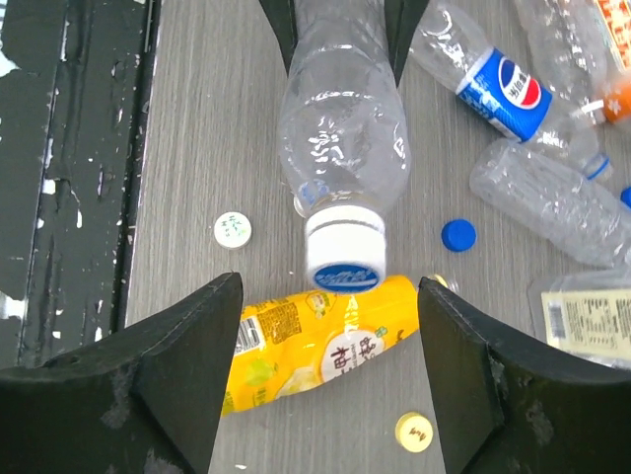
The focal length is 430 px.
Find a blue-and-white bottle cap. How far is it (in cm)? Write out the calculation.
Pixel: (346, 227)
Opposite edges: (346, 205), (346, 292)
Size in pixels = 292 - 205 = 87 px
Real size ~ 3.4 cm
Depth = focal length * real size / size in pixels = 430 * 3.4 / 87 = 16.8 cm
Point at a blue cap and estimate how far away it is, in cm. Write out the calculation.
Pixel: (459, 231)
Opposite edges: (441, 236), (475, 236)
Size in pixels = 475 - 441 = 34 px
Real size ~ 3.3 cm
Depth = focal length * real size / size in pixels = 430 * 3.3 / 34 = 41.7 cm
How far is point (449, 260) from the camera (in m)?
0.400
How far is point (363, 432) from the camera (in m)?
0.361
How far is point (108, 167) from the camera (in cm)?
34.3
